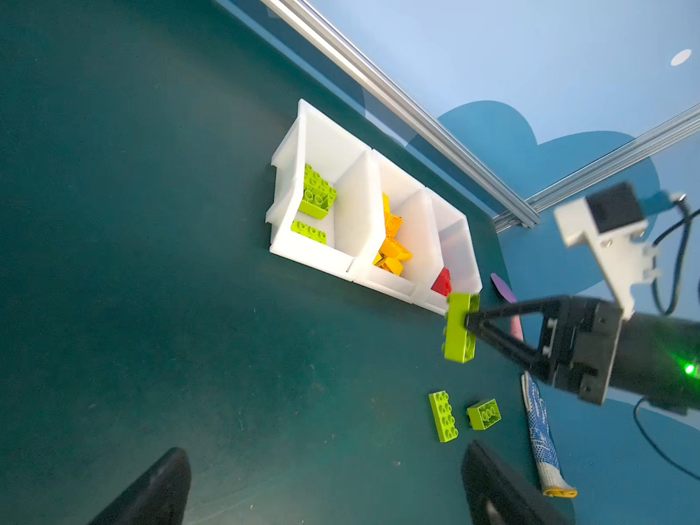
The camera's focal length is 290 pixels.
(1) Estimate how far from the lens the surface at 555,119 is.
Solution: about 69 cm
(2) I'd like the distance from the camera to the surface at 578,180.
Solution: about 81 cm
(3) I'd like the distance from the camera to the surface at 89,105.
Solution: about 27 cm
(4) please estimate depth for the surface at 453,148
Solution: about 67 cm
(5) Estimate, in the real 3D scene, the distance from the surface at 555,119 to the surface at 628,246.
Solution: about 58 cm
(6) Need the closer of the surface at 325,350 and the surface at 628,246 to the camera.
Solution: the surface at 628,246
